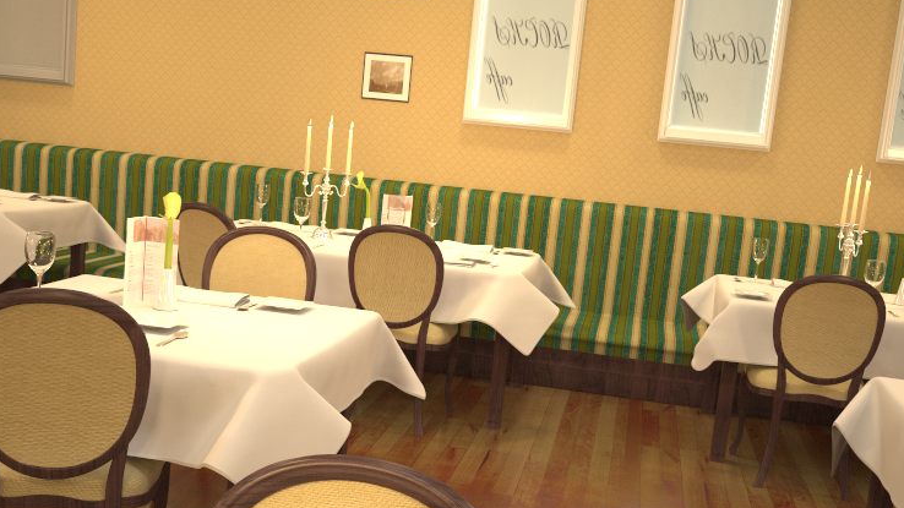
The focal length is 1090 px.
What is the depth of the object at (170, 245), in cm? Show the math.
Opposite edges: (171, 192), (165, 311)
Real size ≈ 36.6 cm
Size in pixels = √((171 - 165)² + (311 - 192)²) = 119 px
Distance from the camera = focal length · real size / size in pixels = 1090 · 36.6 / 119 = 335.2 cm
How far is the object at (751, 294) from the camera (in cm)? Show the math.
Opposite edges: (735, 291), (771, 296)
Real size ≈ 16.9 cm
Size in pixels = √((771 - 735)² + (296 - 291)²) = 36 px
Distance from the camera = focal length · real size / size in pixels = 1090 · 16.9 / 36 = 511.7 cm
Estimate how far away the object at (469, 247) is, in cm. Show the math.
Opposite edges: (439, 246), (493, 248)
Real size ≈ 29.2 cm
Size in pixels = √((493 - 439)² + (248 - 246)²) = 54 px
Distance from the camera = focal length · real size / size in pixels = 1090 · 29.2 / 54 = 589.4 cm
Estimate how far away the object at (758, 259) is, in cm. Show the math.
Opposite edges: (760, 237), (757, 283)
Real size ≈ 23.7 cm
Size in pixels = √((760 - 757)² + (283 - 237)²) = 46 px
Distance from the camera = focal length · real size / size in pixels = 1090 · 23.7 / 46 = 561.6 cm
